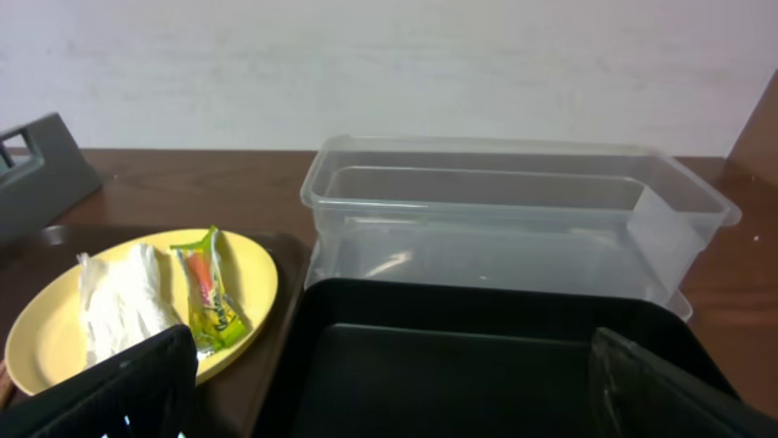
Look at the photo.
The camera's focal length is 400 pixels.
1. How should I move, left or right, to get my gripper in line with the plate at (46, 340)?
Left
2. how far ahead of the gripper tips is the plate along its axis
About 15.0 cm
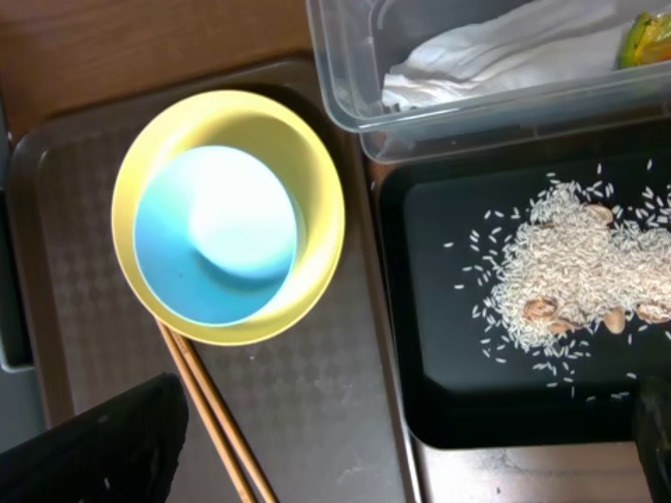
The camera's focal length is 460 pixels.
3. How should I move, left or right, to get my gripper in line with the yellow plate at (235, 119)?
Left
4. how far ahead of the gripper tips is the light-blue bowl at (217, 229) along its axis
About 25.1 cm
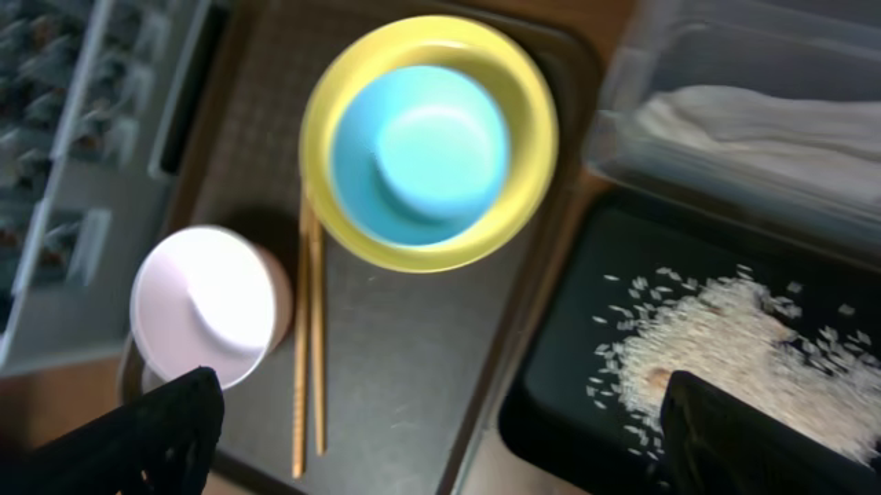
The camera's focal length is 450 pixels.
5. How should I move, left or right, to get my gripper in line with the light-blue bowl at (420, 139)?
Left
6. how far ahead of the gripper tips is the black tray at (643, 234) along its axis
About 21.4 cm
